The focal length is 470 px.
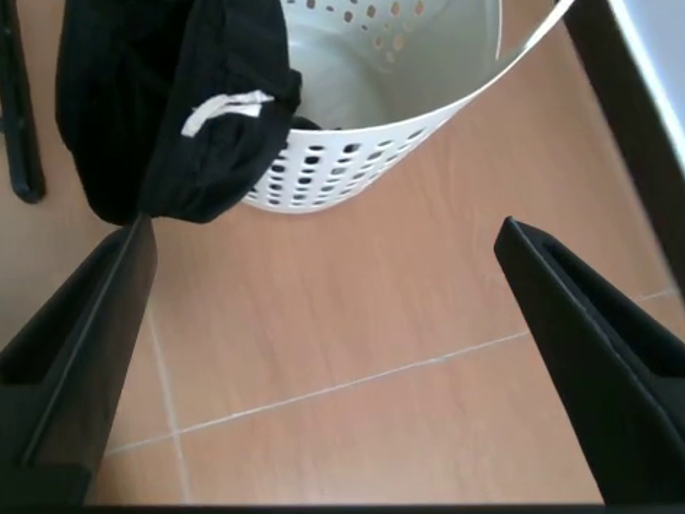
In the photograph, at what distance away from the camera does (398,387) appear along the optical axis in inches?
26.90

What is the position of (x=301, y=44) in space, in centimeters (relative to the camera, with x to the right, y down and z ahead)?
(-6.6, -34.0, 74.2)

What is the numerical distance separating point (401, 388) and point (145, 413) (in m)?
0.358

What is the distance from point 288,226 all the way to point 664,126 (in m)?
0.591

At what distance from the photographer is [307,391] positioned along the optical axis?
2.155ft

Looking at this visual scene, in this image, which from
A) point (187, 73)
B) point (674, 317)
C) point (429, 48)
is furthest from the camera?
point (674, 317)

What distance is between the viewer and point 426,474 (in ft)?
2.173

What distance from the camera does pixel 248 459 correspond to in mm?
619

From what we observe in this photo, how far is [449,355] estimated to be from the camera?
70.9 centimetres

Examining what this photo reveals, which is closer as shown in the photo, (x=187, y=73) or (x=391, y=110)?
(x=187, y=73)

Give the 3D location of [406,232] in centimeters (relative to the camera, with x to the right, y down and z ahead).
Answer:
(9.6, -3.8, 74.0)

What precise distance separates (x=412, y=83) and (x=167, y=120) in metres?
0.424

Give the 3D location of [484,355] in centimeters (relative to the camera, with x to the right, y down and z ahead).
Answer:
(20.7, 14.6, 72.0)

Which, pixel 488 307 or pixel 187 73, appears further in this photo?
pixel 488 307

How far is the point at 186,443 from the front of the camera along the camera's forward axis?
609 millimetres

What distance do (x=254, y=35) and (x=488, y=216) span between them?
51.0 cm

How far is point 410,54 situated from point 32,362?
684 mm

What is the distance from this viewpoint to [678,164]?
755 mm

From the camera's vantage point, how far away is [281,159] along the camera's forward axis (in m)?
0.458

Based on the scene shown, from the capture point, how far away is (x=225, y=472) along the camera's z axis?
609 millimetres

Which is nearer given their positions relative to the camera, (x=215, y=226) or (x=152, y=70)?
(x=152, y=70)

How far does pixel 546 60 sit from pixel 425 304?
0.508 meters

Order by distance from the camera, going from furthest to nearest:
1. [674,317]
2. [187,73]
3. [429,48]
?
[674,317]
[429,48]
[187,73]
